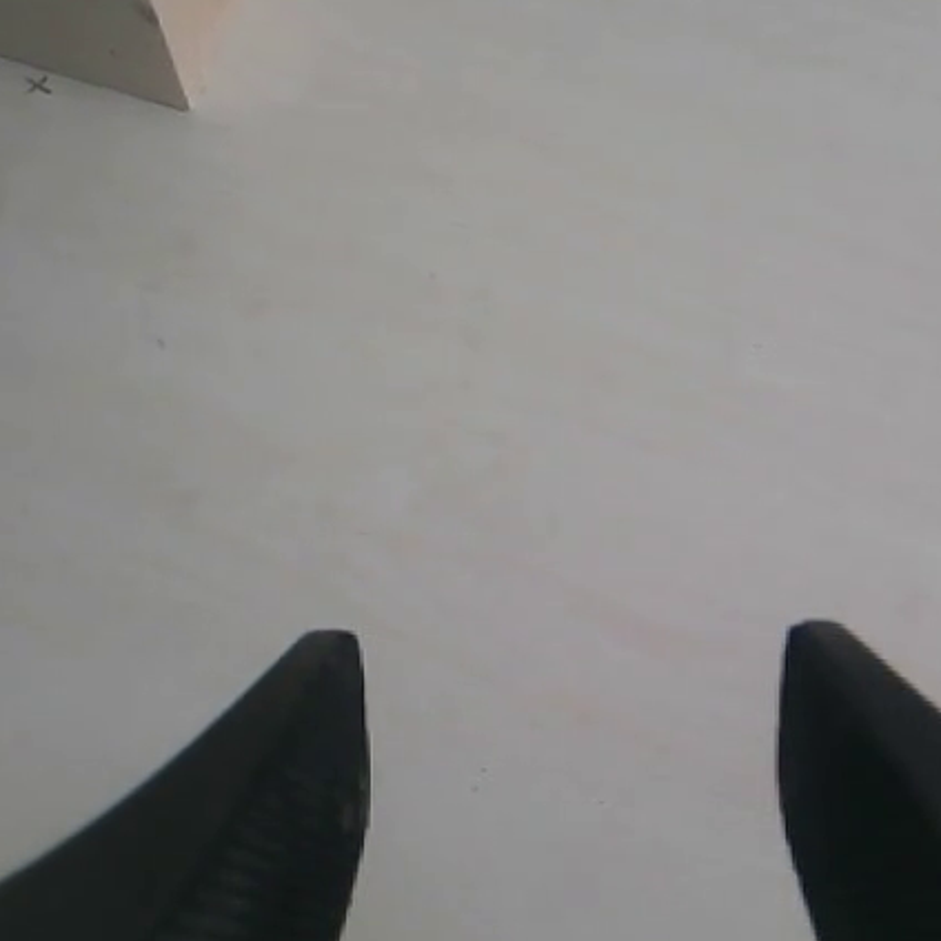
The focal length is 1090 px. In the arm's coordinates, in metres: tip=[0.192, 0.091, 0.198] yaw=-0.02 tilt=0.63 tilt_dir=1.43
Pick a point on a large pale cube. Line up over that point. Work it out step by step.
Large pale cube: pixel (112, 1)
Where the gripper would land: (480, 706)
Error right in the image ≈ -0.119 m
Error up in the image ≈ 0.202 m
Image right, in the arm's axes = (cos(yaw), sin(yaw)) = (cos(-0.02), sin(-0.02)) = (1.000, -0.020)
Image up, in the arm's axes = (-sin(yaw), cos(yaw)) = (0.020, 1.000)
Move = error right × image right + error up × image up = -0.119 × (1.000, -0.020) + 0.202 × (0.020, 1.000) = (-0.115, 0.204) m
Goal = tip + move = (0.192, 0.091) + (-0.115, 0.204) = (0.077, 0.295) m
Distance to move = √((-0.115)² + 0.204²) = 0.234 m
Lined up before moving (within 0.02 m)? 0.234 ≥ 0.02, so no
